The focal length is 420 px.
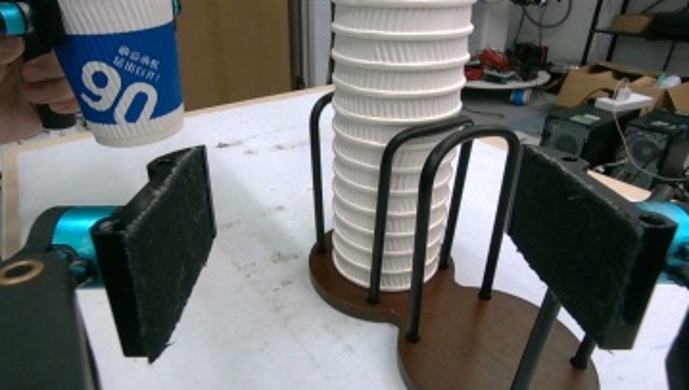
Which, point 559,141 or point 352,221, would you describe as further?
point 559,141

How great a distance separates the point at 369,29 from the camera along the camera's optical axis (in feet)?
0.685

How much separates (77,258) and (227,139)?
491mm

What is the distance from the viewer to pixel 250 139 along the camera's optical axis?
54.7cm

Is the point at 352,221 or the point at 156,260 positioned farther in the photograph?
the point at 352,221

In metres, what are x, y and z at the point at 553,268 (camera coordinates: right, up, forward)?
(0.047, -0.017, 0.096)

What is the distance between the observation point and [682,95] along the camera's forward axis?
2.146m

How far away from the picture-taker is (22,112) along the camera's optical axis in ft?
0.996

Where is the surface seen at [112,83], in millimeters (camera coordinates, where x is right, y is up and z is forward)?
(-129, 62, 225)

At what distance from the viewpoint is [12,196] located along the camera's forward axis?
412 millimetres

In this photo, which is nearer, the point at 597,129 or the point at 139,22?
the point at 139,22

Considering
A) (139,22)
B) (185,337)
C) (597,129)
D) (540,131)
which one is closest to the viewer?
(139,22)

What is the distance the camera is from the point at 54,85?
28.1cm

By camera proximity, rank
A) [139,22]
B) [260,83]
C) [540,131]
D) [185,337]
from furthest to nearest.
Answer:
[540,131]
[260,83]
[185,337]
[139,22]

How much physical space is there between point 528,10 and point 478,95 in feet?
3.213

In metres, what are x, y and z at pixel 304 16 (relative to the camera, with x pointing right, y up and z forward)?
(-0.211, 0.930, 2.157)

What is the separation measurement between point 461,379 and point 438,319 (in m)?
0.043

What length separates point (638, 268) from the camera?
2.85 inches

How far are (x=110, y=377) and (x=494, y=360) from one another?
218 millimetres

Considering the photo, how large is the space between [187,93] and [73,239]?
2.040 metres

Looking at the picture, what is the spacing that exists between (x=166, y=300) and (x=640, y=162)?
1842mm

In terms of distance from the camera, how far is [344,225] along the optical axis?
0.276 meters

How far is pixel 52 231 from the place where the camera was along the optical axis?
7.7 centimetres
